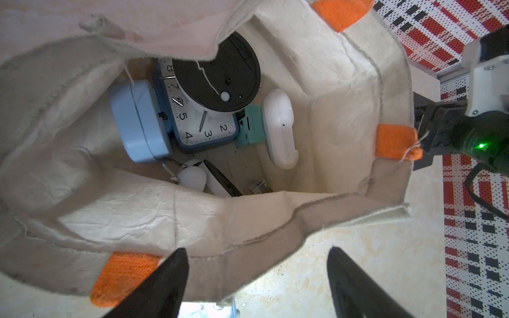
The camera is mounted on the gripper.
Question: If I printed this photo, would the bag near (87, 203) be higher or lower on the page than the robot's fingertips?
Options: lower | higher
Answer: higher

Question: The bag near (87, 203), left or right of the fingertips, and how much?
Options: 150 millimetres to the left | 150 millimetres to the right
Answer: 150 millimetres to the left

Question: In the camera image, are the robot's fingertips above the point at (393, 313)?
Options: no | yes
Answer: yes

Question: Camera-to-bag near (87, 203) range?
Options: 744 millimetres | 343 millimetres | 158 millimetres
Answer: 158 millimetres

